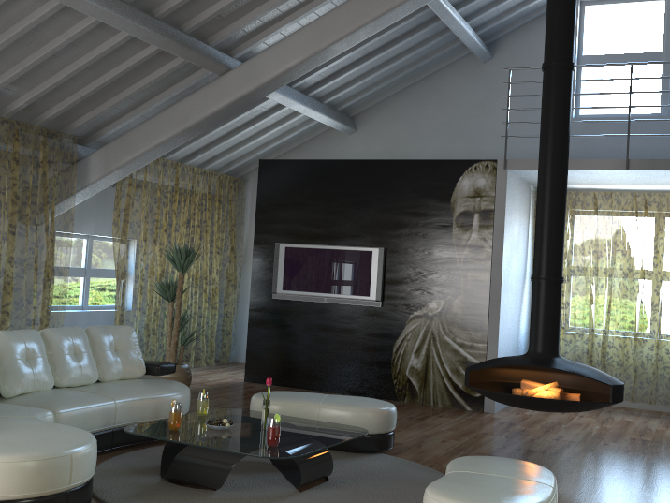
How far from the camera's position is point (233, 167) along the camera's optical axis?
1128 cm

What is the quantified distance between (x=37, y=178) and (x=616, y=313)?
30.4ft

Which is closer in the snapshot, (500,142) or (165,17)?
(165,17)

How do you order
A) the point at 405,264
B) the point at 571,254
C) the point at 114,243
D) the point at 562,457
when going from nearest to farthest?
1. the point at 562,457
2. the point at 405,264
3. the point at 571,254
4. the point at 114,243

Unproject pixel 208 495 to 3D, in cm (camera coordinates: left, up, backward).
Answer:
(71, -137, -469)

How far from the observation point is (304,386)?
936cm

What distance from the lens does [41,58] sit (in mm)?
7129

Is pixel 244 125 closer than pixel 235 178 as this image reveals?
Yes

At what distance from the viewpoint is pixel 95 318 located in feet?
33.7

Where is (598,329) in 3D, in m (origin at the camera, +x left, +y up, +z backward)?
(-4.44, -1.31, -13.99)

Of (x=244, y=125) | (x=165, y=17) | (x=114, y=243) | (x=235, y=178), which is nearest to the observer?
(x=165, y=17)

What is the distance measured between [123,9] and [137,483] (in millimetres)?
3828

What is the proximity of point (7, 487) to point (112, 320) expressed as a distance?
686 centimetres

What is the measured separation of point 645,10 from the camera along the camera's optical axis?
9.78m

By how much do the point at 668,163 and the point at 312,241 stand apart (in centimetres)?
384

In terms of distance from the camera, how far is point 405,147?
35.4 ft

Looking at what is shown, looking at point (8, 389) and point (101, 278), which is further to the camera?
point (101, 278)

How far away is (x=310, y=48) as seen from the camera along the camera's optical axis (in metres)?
7.75

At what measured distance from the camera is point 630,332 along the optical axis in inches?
555

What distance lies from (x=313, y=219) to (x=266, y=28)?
2275mm

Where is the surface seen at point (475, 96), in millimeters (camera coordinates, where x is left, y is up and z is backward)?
(-1780, 1964, -10450)

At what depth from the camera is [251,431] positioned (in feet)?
16.9

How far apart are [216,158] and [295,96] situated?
72.7 inches
